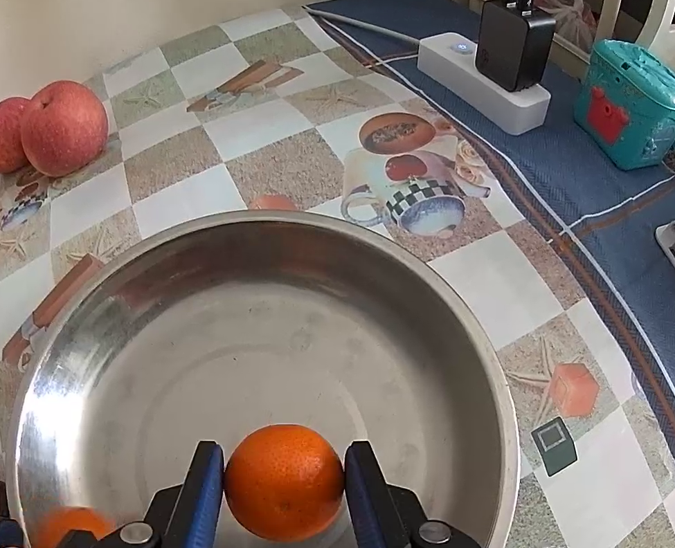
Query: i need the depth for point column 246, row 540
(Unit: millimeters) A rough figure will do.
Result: That's 159 mm.
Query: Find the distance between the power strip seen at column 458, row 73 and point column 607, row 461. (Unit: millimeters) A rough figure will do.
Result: It comes to 290 mm.
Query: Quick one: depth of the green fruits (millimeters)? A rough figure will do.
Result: No green fruits in view, so I can't say.
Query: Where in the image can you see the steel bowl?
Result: column 54, row 354
